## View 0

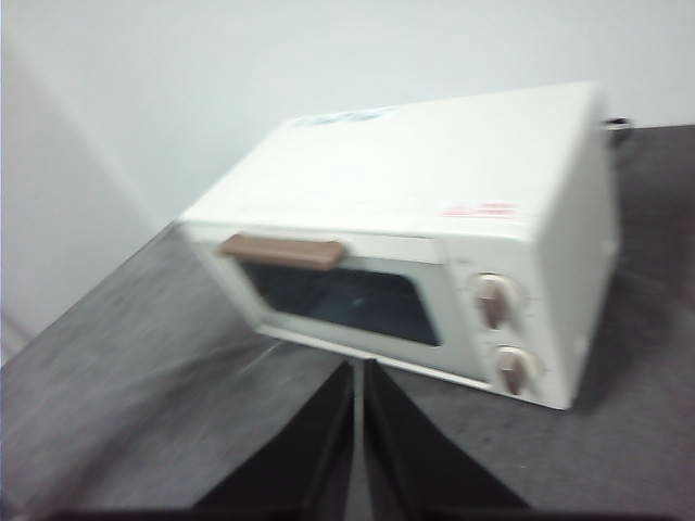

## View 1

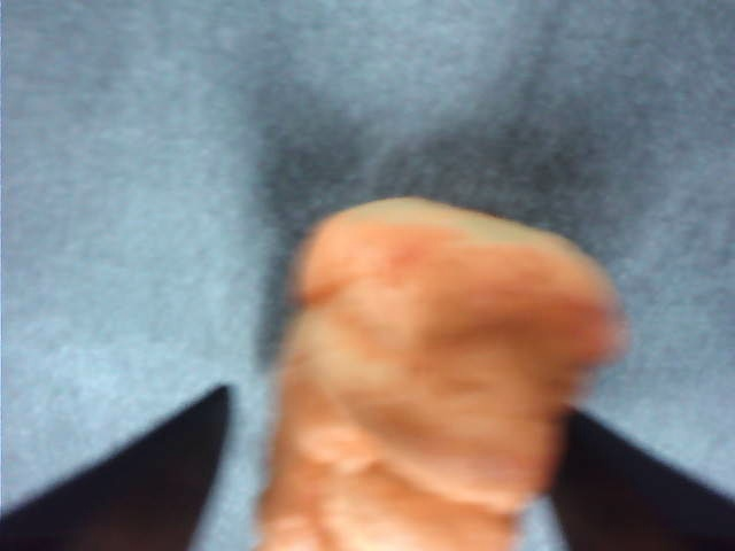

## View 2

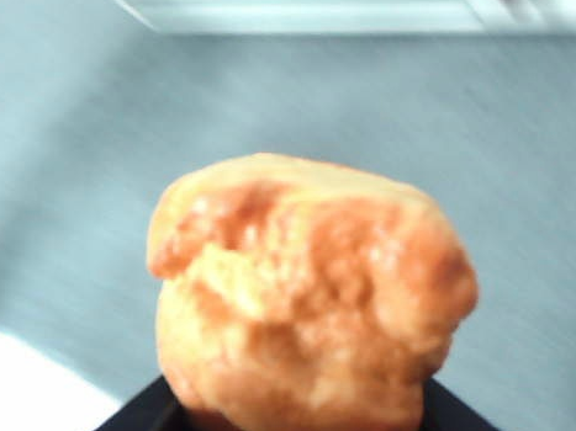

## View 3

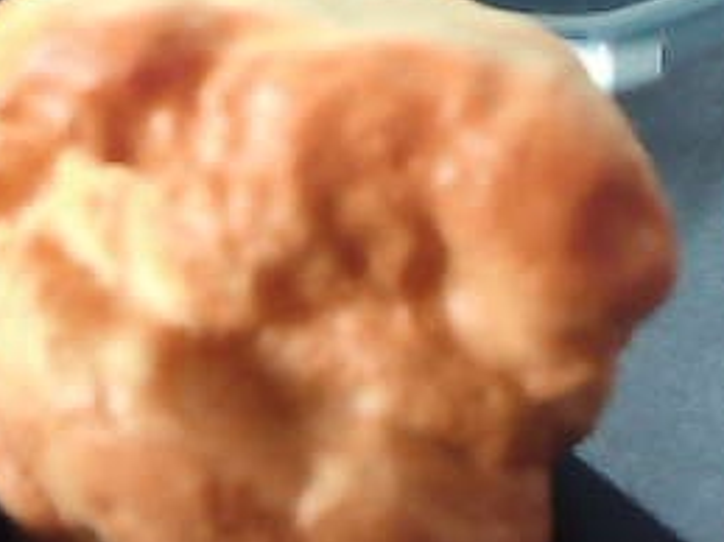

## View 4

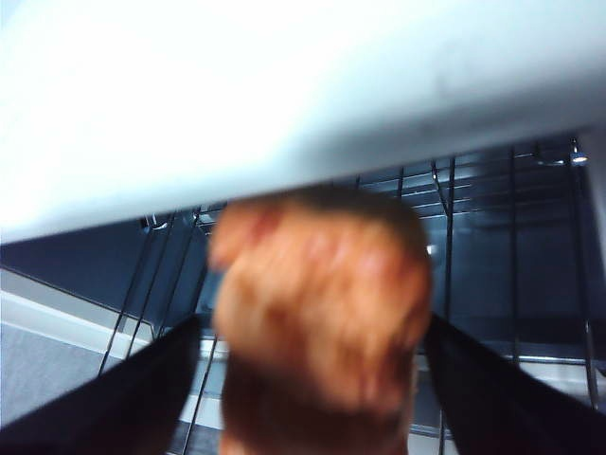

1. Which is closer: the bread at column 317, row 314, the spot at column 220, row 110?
The spot at column 220, row 110.
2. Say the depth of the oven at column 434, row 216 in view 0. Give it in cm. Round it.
Around 34 cm.
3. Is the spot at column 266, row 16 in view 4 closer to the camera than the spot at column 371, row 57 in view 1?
Yes.
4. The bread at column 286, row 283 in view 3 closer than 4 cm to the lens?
No.
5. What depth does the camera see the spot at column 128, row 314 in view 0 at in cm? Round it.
Around 78 cm.
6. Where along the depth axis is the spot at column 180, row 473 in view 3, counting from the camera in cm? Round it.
Around 7 cm.
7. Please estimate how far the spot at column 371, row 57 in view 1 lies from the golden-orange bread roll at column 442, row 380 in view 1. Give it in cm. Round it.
Around 7 cm.
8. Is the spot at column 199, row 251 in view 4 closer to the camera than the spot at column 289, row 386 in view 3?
No.
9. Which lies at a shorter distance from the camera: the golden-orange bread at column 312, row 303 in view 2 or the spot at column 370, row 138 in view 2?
The golden-orange bread at column 312, row 303 in view 2.
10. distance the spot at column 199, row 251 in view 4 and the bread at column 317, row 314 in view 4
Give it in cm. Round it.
Around 24 cm.
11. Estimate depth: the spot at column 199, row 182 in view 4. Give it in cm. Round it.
Around 6 cm.
